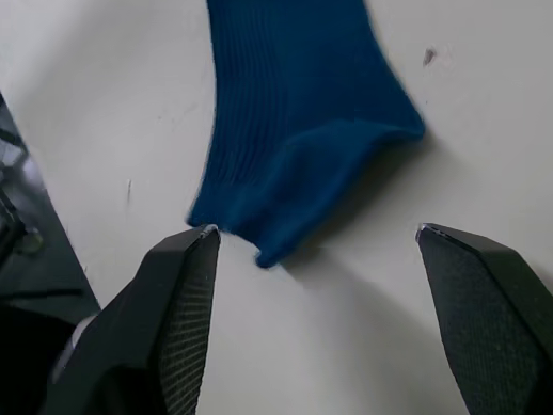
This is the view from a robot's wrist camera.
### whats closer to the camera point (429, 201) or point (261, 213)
Point (429, 201)

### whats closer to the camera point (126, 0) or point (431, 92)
Point (431, 92)

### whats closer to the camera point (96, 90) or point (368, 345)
Point (368, 345)

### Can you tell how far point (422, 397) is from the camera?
10.1cm

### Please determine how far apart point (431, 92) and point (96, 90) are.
22.6cm

